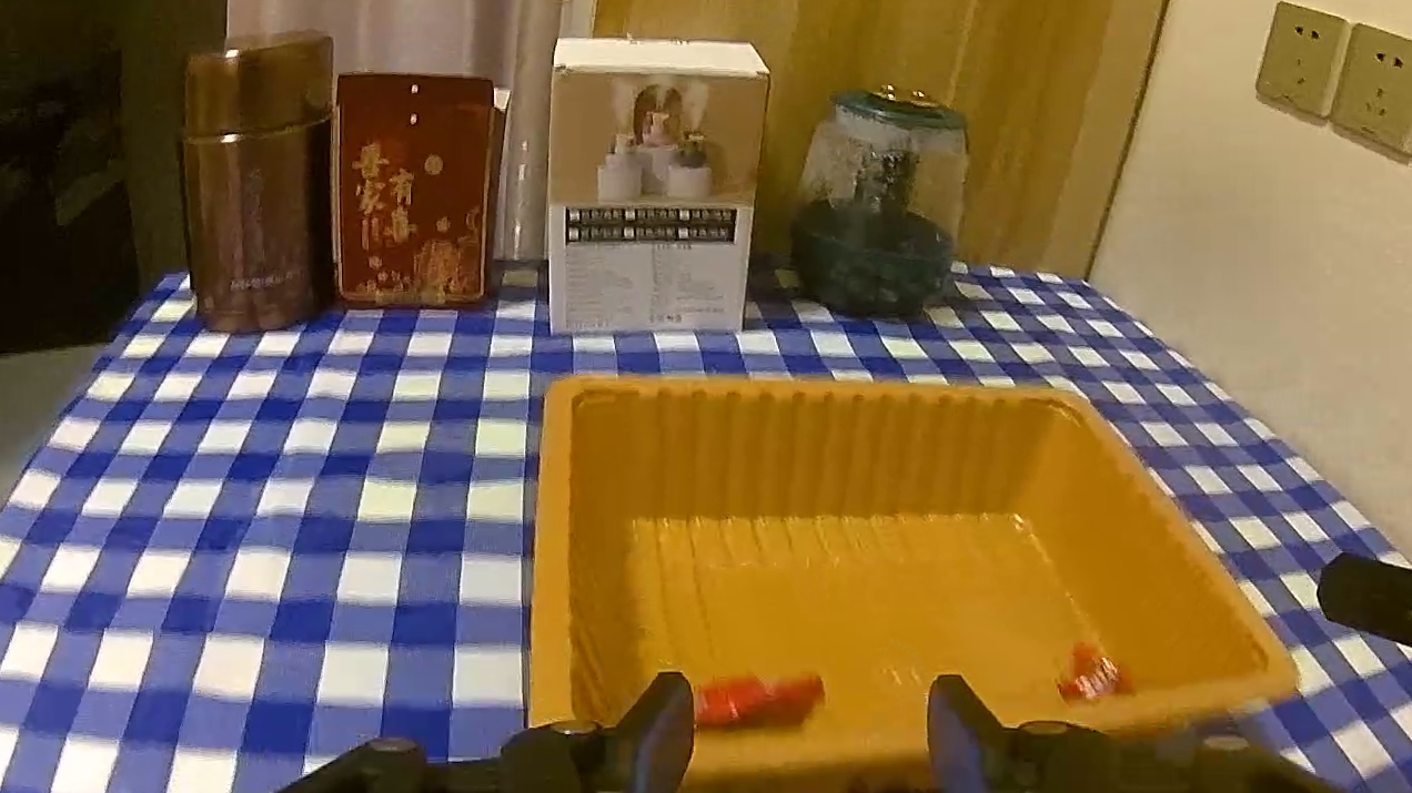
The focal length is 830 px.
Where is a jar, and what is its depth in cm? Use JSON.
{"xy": [881, 200], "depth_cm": 55.8}
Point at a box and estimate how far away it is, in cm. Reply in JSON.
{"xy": [654, 189], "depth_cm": 48.5}
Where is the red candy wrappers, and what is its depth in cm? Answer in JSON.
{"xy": [756, 699], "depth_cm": 26.1}
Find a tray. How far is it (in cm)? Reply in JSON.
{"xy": [1148, 499], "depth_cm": 35.6}
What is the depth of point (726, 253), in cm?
52.8
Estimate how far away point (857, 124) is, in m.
0.539
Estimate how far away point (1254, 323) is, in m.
0.606
